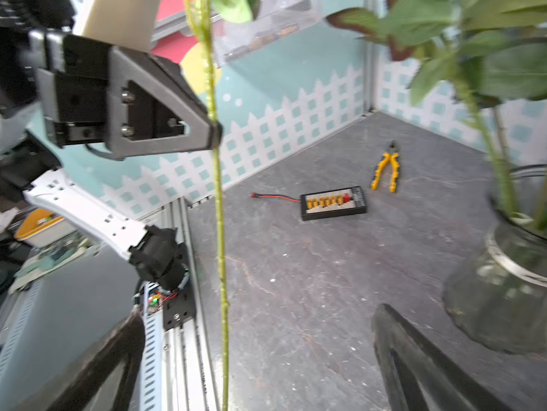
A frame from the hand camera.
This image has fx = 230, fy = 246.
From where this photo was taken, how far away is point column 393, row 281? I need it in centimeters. 42.3 centimeters
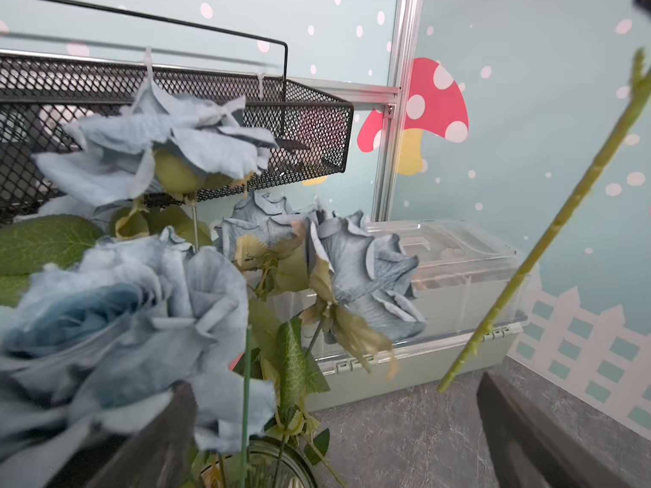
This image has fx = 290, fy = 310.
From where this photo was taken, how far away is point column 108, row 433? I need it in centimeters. 8.2 centimeters
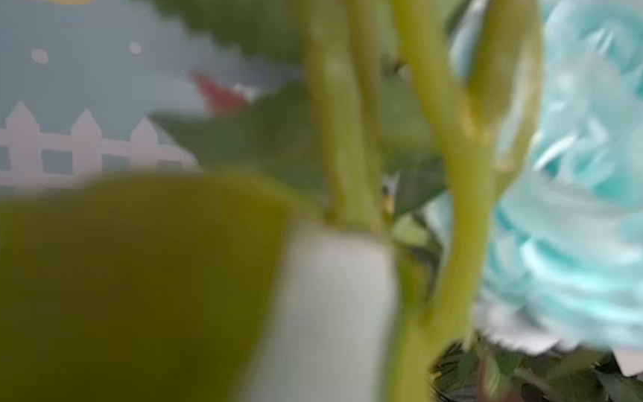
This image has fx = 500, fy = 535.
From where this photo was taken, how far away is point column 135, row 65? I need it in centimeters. 59.8 centimeters
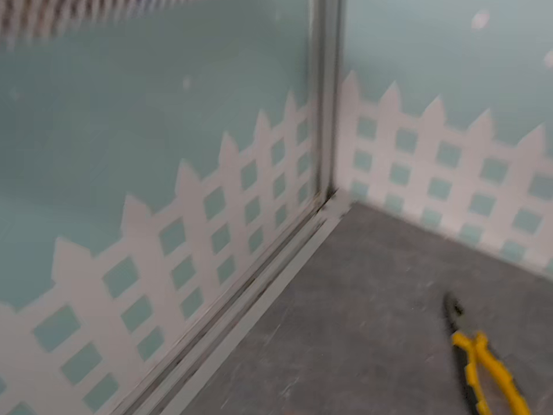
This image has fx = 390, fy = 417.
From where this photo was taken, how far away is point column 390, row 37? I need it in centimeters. 46.1 centimeters
